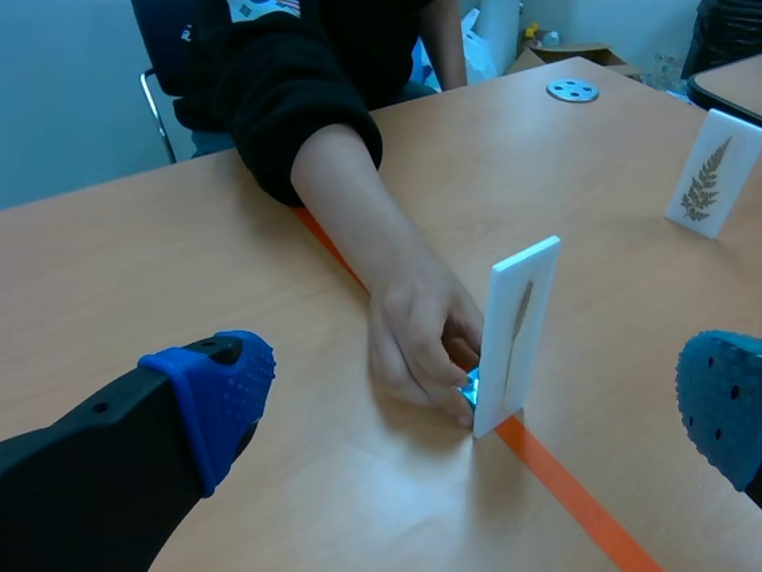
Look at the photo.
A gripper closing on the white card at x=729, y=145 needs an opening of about 5.6 centimetres.
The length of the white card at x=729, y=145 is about 11.1 centimetres.
